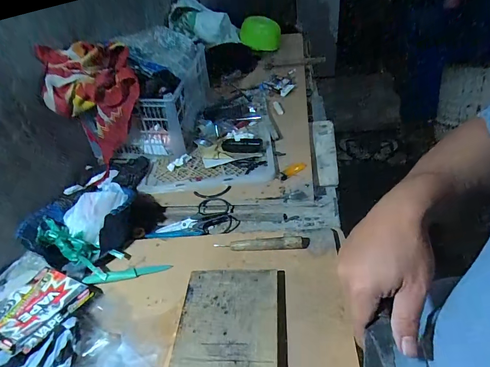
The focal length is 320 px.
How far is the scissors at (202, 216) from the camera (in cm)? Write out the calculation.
Edge pixels: (155, 230), (239, 223)
Real span across the view ≈ 20.0 cm
Span in pixels = √((239 − 155)² + (230 − 223)²) = 84 px
Distance from the camera = focal length × real span ÷ span in pixels = 320 × 20.0 ÷ 84 = 76.2 cm
